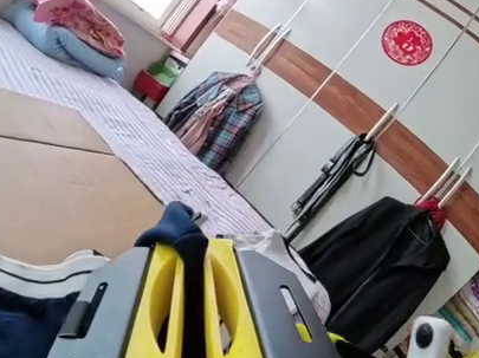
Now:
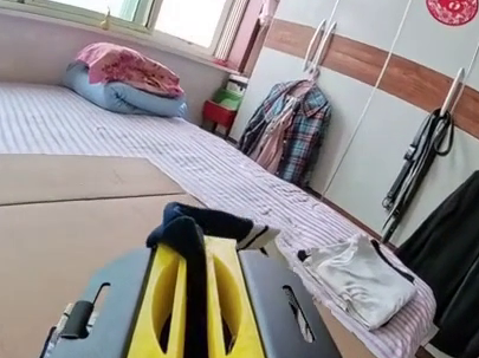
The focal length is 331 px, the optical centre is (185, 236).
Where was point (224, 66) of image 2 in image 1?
[168, 41]
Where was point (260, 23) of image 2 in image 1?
[216, 9]
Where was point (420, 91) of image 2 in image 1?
[351, 113]
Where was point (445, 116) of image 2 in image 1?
[369, 141]
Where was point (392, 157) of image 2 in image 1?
[309, 166]
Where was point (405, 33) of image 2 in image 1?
[352, 58]
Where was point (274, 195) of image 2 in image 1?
[196, 177]
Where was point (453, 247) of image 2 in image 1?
[351, 260]
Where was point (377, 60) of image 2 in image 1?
[319, 75]
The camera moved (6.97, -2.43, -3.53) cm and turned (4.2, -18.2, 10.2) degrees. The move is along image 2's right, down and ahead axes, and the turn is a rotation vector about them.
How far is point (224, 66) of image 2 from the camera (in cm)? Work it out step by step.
Match in image 1: (168, 41)
Lens distortion: too large to triangulate
Depth ≈ 297.9 cm
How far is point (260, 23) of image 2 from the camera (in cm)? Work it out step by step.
Match in image 1: (216, 9)
Lens distortion: too large to triangulate
Depth ≈ 264.2 cm
